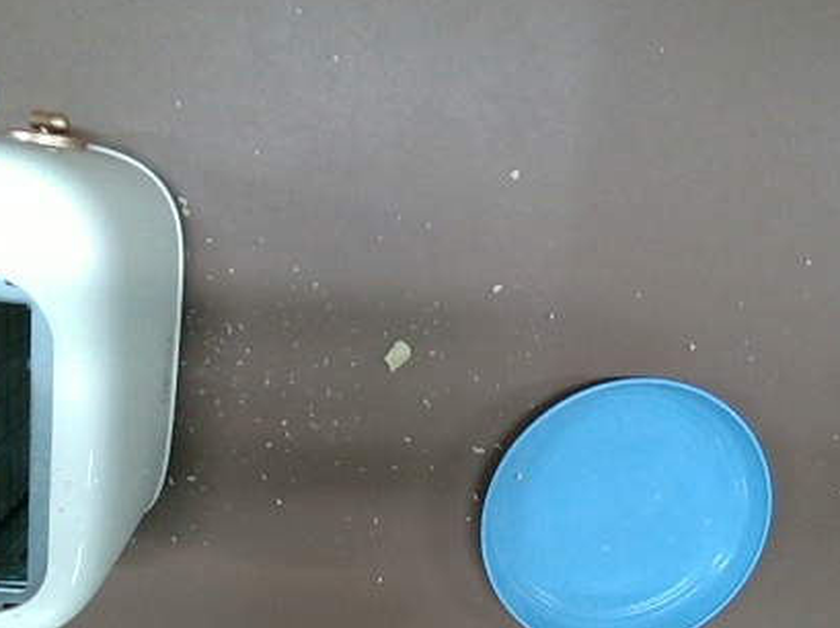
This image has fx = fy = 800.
[request] The blue plate — how wide is it in reality? Round it. Write numbers in words.
[reply] twenty centimetres
[request] From the camera's point of view, is the blue plate or the toaster farther away?
[reply] the blue plate
